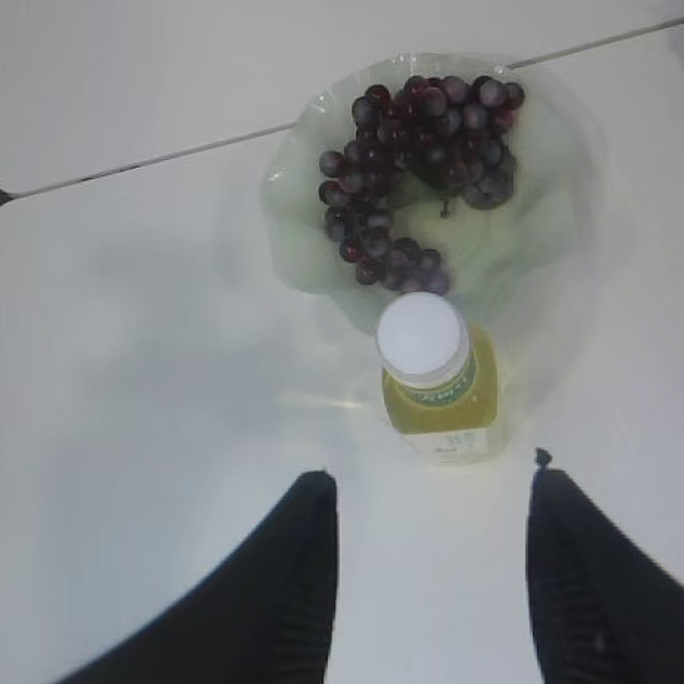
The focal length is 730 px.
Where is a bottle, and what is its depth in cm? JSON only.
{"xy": [441, 389], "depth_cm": 33.8}
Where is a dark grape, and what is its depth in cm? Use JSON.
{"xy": [365, 114], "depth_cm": 51.4}
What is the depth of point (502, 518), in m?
0.489
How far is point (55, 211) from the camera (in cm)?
61.9
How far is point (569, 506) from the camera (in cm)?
10.3
